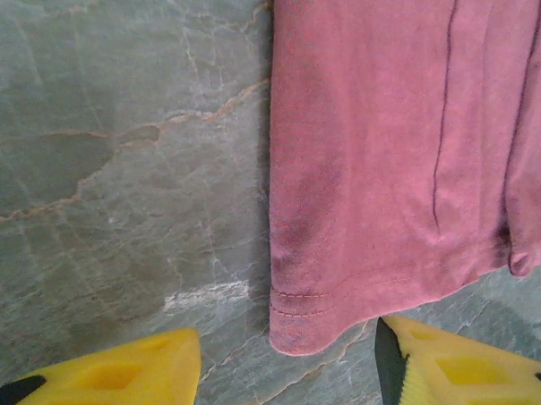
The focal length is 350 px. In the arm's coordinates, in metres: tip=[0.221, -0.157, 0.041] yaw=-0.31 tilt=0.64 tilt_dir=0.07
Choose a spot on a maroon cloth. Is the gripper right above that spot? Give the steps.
Maroon cloth: at (423, 101)
Going straight down, the gripper lands at: (234, 290)
Offset right in the picture ≈ 0.085 m
Offset up in the picture ≈ 0.062 m
Picture right, in the arm's axes = (cos(yaw), sin(yaw)) = (cos(-0.31), sin(-0.31)) = (0.952, -0.305)
Picture up, in the arm's axes = (-sin(yaw), cos(yaw)) = (0.305, 0.952)
Move = offset right × picture right + offset up × picture up = 0.085 × (0.952, -0.305) + 0.062 × (0.305, 0.952) = (0.100, 0.033) m
New position = tip + move = (0.221, -0.157) + (0.100, 0.033) = (0.321, -0.124) m
Length of the move = √(0.100² + 0.033²) = 0.105 m
Lined up (within 0.02 m)? 0.105 ≥ 0.02, so no
